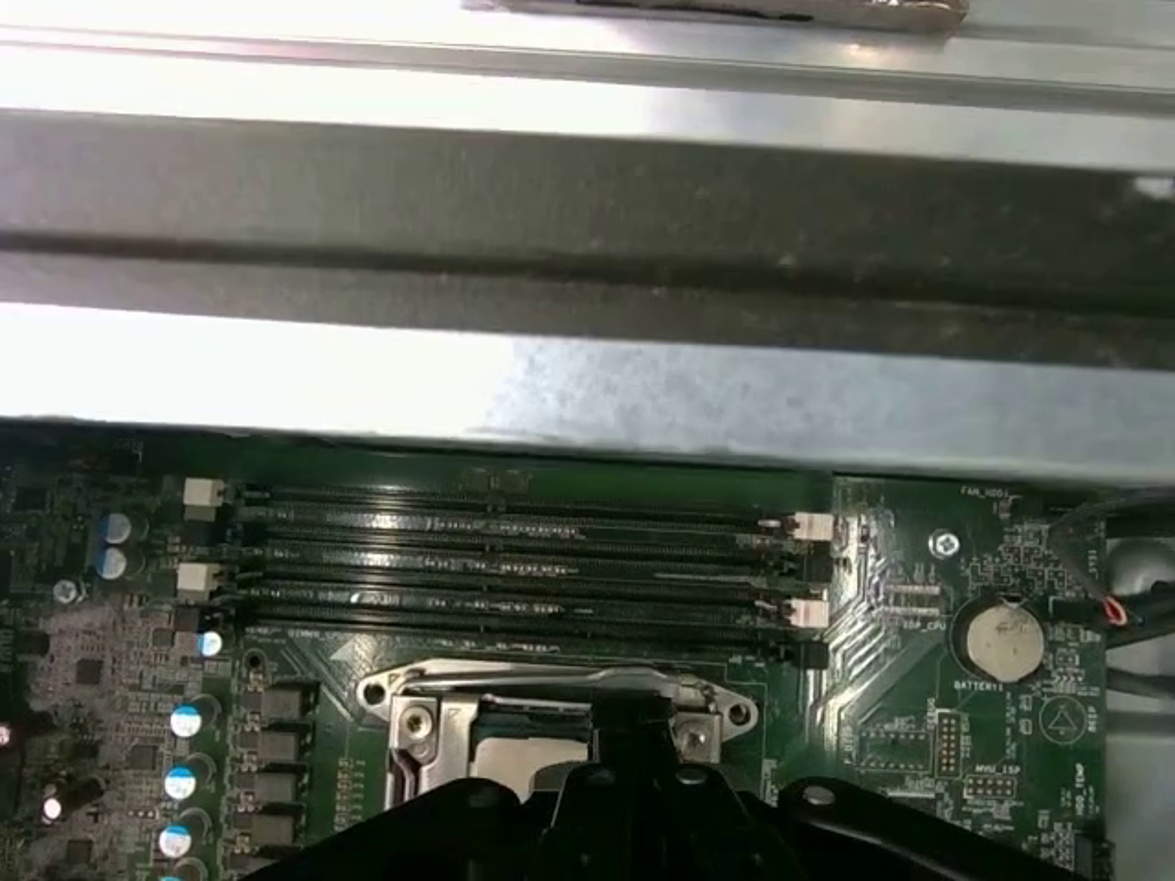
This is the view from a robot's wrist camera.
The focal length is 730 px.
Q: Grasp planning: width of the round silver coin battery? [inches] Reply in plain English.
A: My estimate is 0.8 in.
